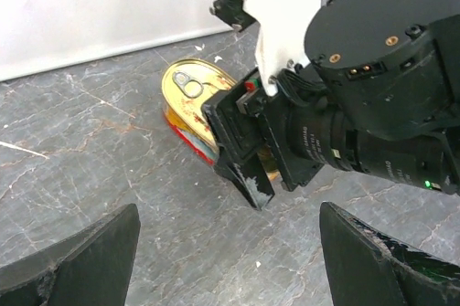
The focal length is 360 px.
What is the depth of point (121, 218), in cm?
12.6
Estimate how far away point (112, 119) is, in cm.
35.5
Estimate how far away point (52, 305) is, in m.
0.078
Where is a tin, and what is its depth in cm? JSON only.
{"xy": [192, 79], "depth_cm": 33.7}
